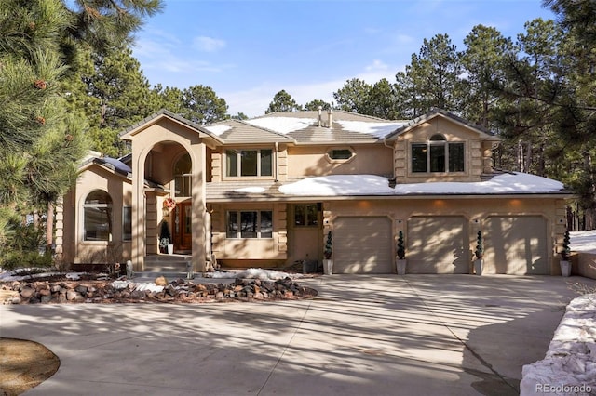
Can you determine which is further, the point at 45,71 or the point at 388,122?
the point at 388,122

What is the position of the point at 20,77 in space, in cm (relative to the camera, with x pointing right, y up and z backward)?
(-290, 126, -438)

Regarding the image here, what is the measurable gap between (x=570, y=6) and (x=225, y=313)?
30.7 ft

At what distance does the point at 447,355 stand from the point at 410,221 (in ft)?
34.7

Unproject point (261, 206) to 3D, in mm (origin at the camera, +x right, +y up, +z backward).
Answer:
(-1502, -361, -17156)

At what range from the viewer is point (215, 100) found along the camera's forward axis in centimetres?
4384

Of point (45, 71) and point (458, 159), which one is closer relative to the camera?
point (45, 71)

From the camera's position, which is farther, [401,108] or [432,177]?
[401,108]

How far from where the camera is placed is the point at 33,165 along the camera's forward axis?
570cm

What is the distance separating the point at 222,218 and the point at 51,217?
1363 centimetres

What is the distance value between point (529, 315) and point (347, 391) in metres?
5.73

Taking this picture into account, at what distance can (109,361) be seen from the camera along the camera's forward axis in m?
5.70

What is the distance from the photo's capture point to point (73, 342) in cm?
664

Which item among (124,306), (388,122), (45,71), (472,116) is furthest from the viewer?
(472,116)

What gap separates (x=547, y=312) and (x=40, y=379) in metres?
9.11

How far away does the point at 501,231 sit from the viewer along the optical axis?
1580 cm

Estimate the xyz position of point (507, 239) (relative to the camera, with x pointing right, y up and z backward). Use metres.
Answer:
(7.87, -1.55, -15.74)

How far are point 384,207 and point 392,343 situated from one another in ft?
32.7

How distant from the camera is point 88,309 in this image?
945 centimetres

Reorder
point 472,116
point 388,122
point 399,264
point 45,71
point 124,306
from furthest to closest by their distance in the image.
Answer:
point 472,116
point 388,122
point 399,264
point 124,306
point 45,71

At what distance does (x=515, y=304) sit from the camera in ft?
32.1

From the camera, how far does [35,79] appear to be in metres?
4.44

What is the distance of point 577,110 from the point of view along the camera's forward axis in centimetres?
948
